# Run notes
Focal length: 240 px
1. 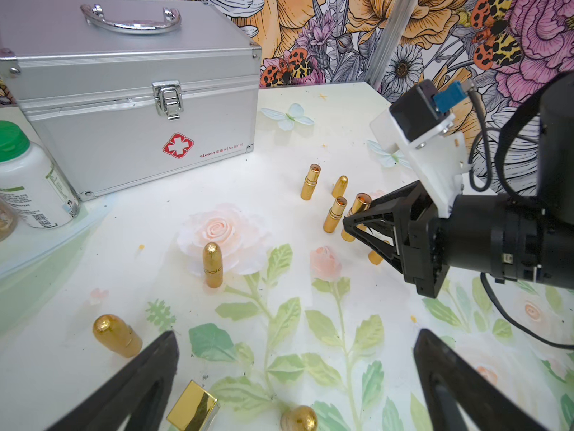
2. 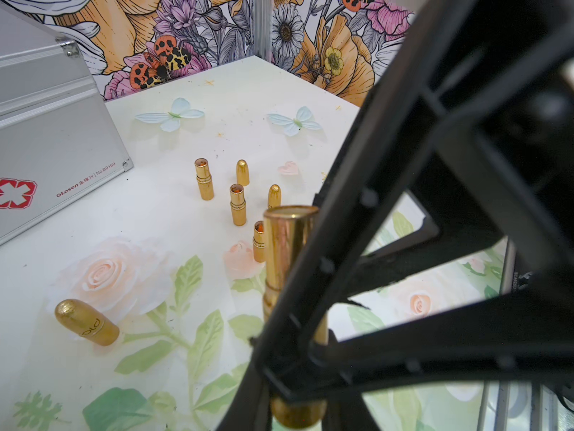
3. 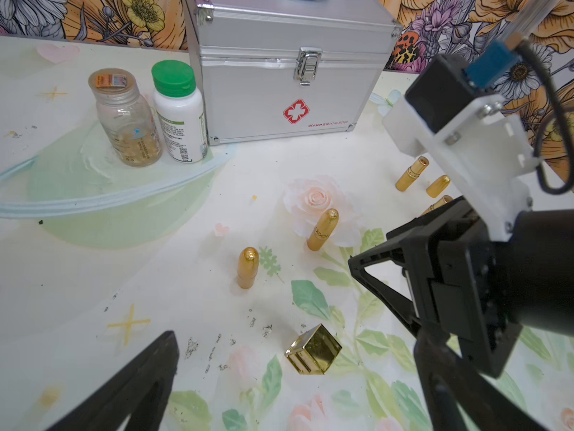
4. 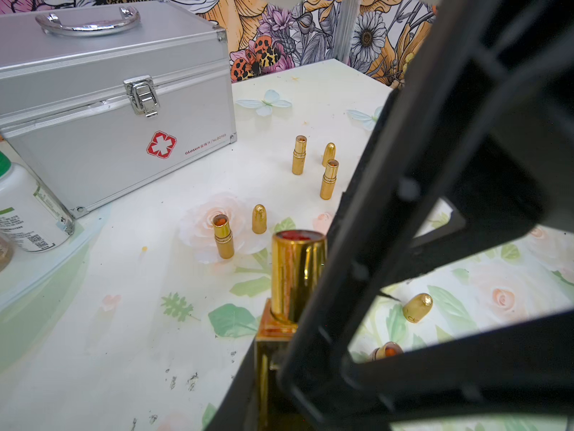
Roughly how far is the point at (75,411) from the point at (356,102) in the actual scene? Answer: Somewhere around 63.5 cm.
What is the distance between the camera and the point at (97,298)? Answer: The camera is 26.5 cm from the point at (97,298).
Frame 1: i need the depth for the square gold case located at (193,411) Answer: Roughly 16.5 cm.
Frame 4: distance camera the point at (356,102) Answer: Roughly 56.5 cm from the viewpoint.
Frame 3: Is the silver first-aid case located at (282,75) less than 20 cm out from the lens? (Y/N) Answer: N.
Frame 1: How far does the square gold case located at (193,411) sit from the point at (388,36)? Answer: Straight line: 87.3 cm.
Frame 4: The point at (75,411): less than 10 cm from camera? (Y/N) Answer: N.
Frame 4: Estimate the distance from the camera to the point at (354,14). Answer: Depth: 69.2 cm.
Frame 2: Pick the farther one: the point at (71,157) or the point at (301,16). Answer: Farther: the point at (301,16)
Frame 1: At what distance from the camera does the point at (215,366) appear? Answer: 24.6 cm or so.
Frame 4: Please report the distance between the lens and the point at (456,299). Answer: About 28.1 cm.
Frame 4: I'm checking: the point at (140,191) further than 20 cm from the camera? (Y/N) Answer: Y.
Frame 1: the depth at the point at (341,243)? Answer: It's 36.0 cm away.
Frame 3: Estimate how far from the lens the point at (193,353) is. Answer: The point at (193,353) sits about 23.2 cm away.
